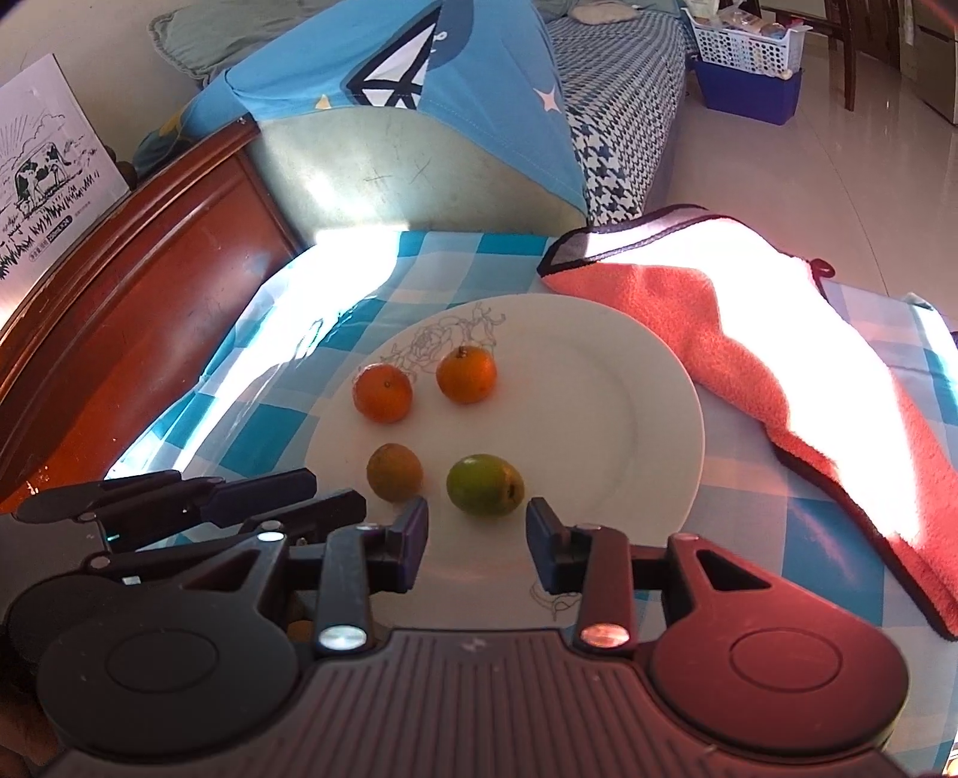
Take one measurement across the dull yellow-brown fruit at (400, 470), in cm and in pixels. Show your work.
True size ≈ 2.7 cm
Endpoints: (369, 486), (420, 461)
Apparent size = sqrt((420 - 369)^2 + (486 - 461)^2) = 57 px
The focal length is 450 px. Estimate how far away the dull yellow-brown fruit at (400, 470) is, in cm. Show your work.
Depth = focal length * true size / apparent size = 450 * 2.7 / 57 = 21.3 cm
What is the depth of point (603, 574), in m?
0.074
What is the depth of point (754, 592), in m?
0.061
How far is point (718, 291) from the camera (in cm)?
21.6
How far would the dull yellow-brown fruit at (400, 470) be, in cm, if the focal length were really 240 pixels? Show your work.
Depth = focal length * true size / apparent size = 240 * 2.7 / 57 = 11.4 cm
